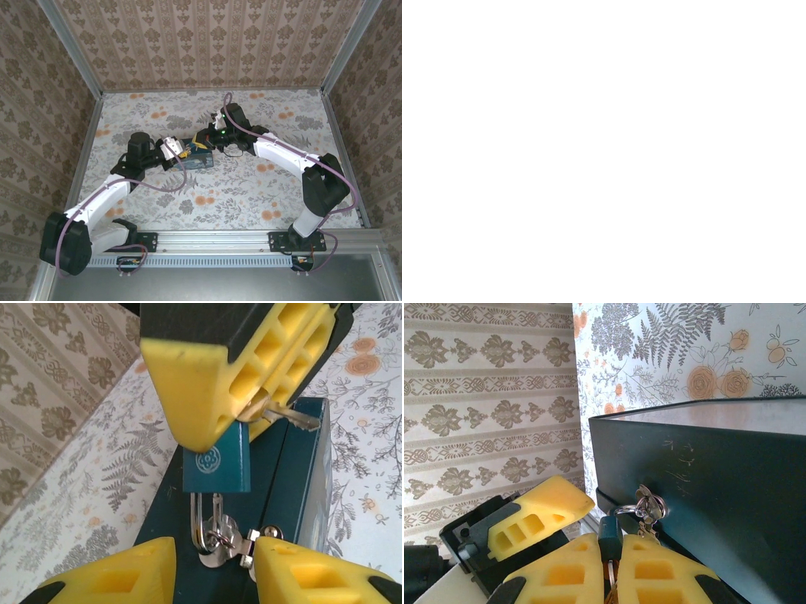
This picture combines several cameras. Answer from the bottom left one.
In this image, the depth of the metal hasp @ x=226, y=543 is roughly 12 cm.
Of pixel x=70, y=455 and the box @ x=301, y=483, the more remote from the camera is pixel x=70, y=455.
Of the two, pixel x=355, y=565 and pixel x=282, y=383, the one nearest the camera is pixel x=355, y=565.
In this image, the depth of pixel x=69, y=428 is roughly 56 cm.
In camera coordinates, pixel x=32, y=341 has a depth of 48 cm.
